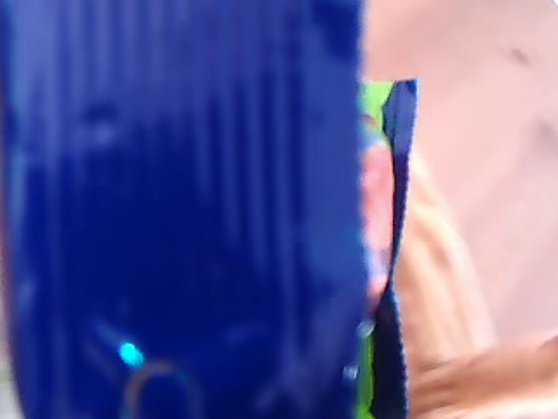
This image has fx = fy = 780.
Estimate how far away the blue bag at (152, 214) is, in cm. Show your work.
Real span ≈ 3.0 cm
Edges: (0, 217), (361, 210)
Span in the image = √((361 - 0)² + (217 - 210)²) = 361 px
Distance from the camera = focal length · real span / span in the image = 780 · 3.0 / 361 = 6.5 cm
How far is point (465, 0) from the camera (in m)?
0.463
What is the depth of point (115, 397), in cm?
6.6
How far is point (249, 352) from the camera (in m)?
0.067
